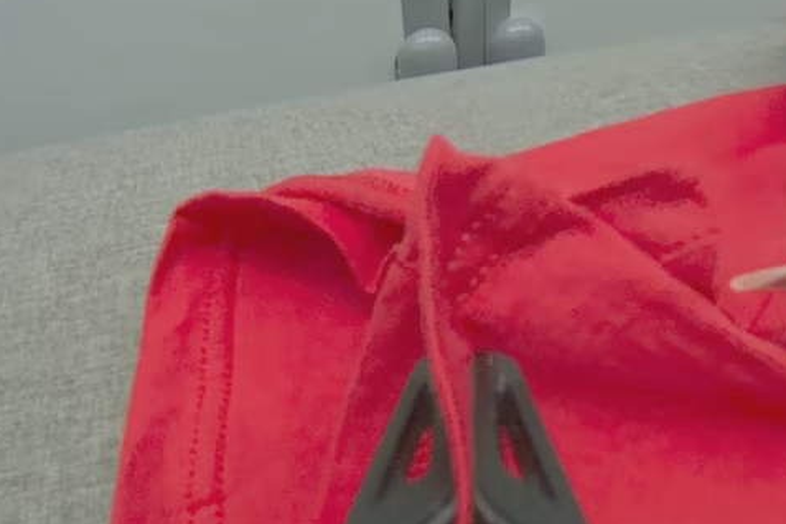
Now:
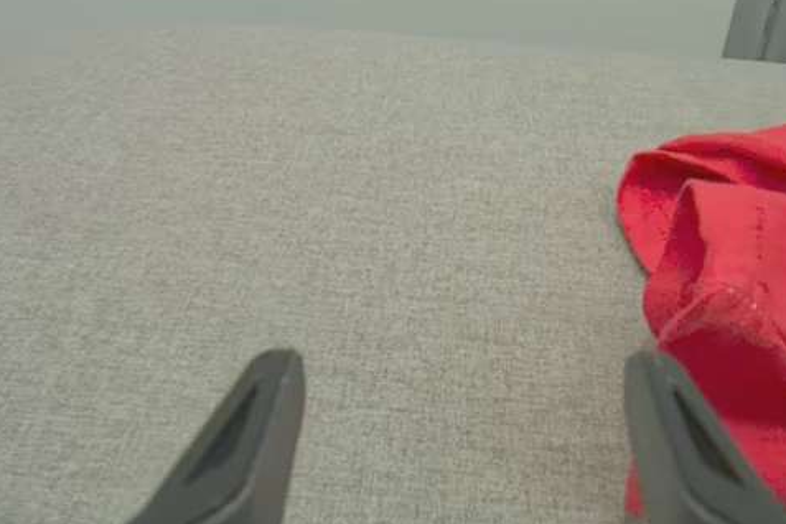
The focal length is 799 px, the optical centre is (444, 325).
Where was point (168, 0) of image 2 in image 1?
out of view
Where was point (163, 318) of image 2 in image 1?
out of view
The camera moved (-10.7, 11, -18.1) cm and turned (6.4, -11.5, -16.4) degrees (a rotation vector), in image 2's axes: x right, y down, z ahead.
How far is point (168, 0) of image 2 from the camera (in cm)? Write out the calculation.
Same point in image 1: out of view, so can't triangulate
Depth: about 71.4 cm
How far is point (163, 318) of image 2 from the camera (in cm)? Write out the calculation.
Same point in image 1: out of view, so can't triangulate
Depth: about 23.6 cm
